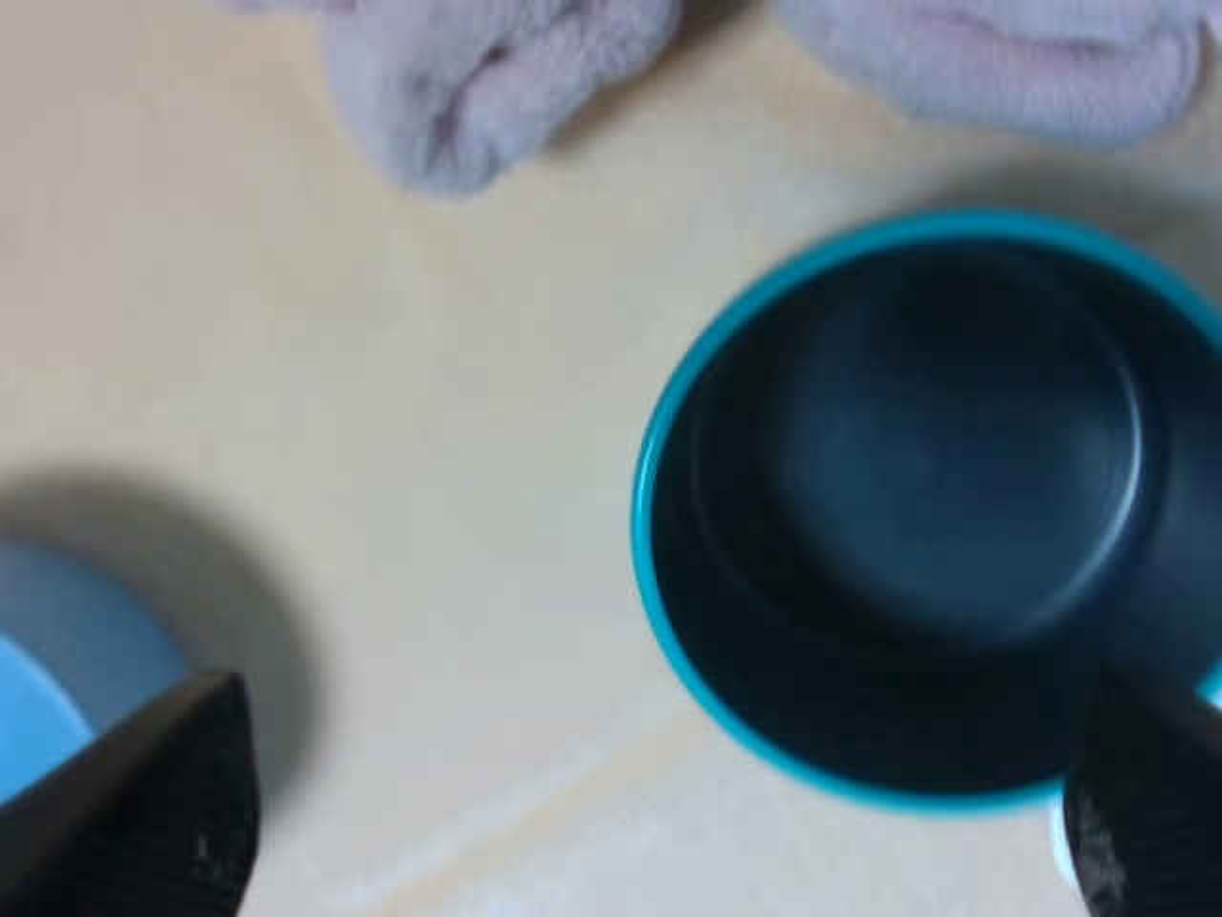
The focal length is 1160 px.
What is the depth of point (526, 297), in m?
0.273
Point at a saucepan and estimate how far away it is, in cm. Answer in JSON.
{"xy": [936, 497], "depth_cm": 26.4}
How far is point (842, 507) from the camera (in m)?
0.267
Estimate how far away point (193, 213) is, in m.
0.275
